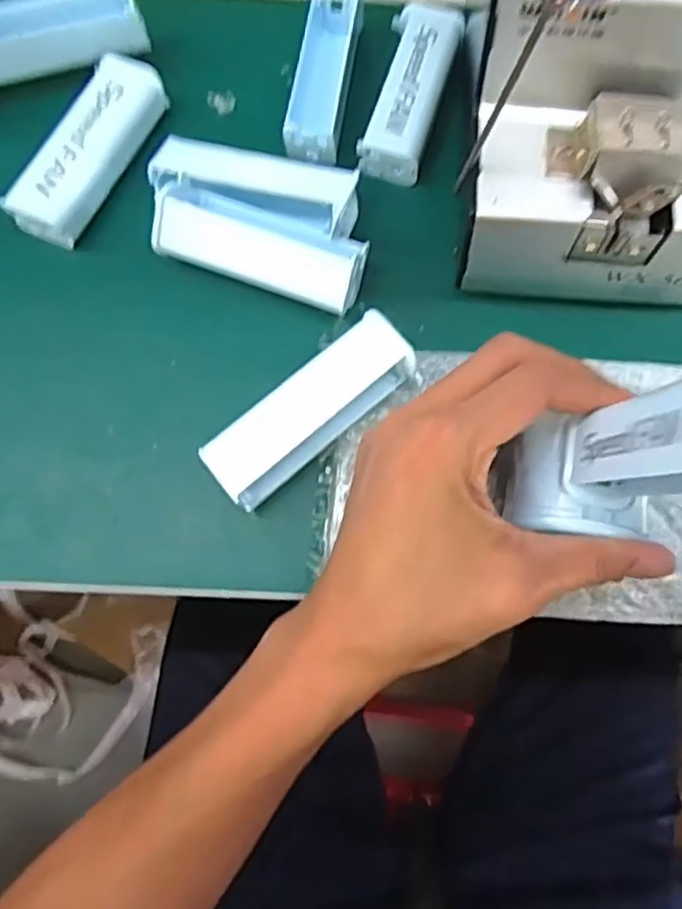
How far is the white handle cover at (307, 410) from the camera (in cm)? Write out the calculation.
Opposite edges: (220, 487), (401, 334)
Physical size ≈ 11.0 cm
Size in the image = √((401 − 220)² + (487 − 334)²) = 237 px
Focal length ≈ 700 px
Distance from the camera = focal length × physical size ÷ size in the image = 700 × 11.0 ÷ 237 = 32.5 cm
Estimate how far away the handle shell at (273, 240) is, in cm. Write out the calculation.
Opposite edges: (153, 213), (361, 284)
Physical size ≈ 11.0 cm
Size in the image = √((361 − 153)² + (284 − 213)²) = 220 px
Distance from the camera = focal length × physical size ÷ size in the image = 700 × 11.0 ÷ 220 = 35.0 cm
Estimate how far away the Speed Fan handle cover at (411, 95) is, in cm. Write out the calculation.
Opposite edges: (436, 6), (381, 180)
Physical size ≈ 10.2 cm
Size in the image = √((436 − 381)² + (180 − 6)²) = 182 px
Distance from the camera = focal length × physical size ÷ size in the image = 700 × 10.2 ÷ 182 = 39.2 cm
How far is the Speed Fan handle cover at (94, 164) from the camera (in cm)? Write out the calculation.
Opposite edges: (145, 62), (29, 234)
Physical size ≈ 11.0 cm
Size in the image = √((145 − 29)² + (234 − 62)²) = 207 px
Distance from the camera = focal length × physical size ÷ size in the image = 700 × 11.0 ÷ 207 = 37.2 cm
